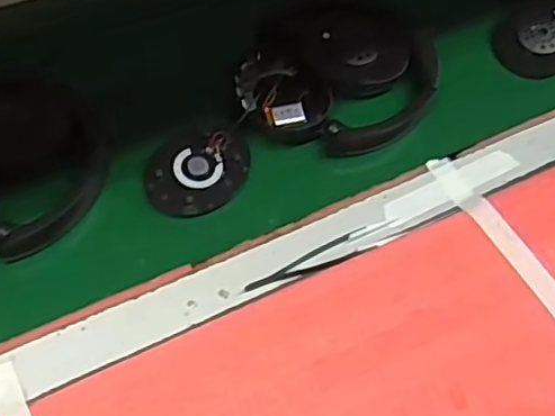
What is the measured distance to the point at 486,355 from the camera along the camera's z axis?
446mm

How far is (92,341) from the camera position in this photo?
0.435m

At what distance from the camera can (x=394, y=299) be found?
0.460 metres

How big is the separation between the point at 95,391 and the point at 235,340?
0.306ft

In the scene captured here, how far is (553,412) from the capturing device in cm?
43.2

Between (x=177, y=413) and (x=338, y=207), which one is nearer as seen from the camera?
(x=177, y=413)

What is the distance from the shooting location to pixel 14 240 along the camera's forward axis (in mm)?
449

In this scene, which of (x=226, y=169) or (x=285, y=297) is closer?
(x=285, y=297)

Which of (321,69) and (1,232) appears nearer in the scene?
(1,232)

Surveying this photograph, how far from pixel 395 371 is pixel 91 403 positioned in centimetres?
19.1

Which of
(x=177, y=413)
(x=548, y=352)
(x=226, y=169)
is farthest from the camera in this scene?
(x=226, y=169)

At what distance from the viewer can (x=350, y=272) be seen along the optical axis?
1.538 feet

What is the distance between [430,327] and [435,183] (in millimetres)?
124

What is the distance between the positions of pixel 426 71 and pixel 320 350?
0.250 meters

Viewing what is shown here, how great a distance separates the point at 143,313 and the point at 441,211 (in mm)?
233

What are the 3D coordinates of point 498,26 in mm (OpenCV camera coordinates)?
(200, -166, 627)

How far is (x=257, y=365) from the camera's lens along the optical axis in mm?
429

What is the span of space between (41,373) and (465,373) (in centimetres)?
27.0

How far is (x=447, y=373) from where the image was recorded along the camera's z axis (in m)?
0.439

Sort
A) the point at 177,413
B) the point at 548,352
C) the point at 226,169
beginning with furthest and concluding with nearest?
the point at 226,169 → the point at 548,352 → the point at 177,413

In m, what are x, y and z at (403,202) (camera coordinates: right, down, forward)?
(0.094, -0.004, 0.512)

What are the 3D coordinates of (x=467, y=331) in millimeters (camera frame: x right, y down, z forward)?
(124, 81, 454)

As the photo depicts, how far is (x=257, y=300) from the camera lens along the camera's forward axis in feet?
1.487
